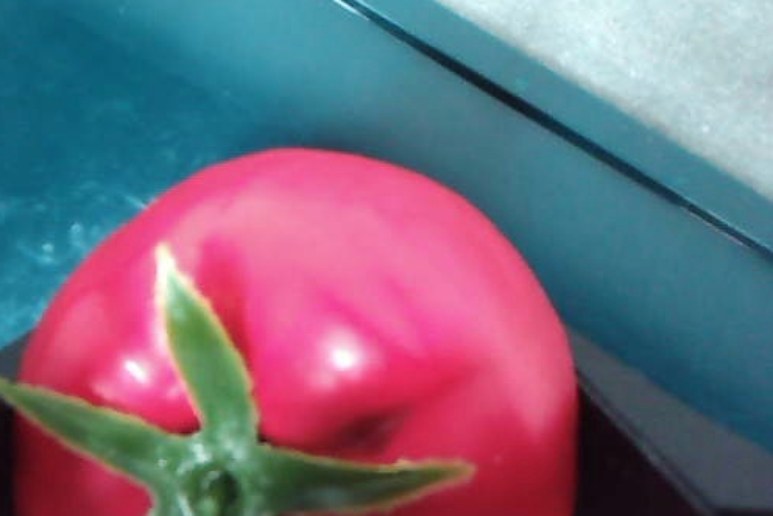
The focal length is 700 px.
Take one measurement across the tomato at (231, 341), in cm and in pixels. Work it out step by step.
Physical size: about 7.0 cm
Opposite edges: (30, 341), (566, 341)
Apparent size = 566 - 30 = 536 px
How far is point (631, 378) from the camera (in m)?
0.09
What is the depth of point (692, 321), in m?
0.14
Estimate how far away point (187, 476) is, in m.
0.07
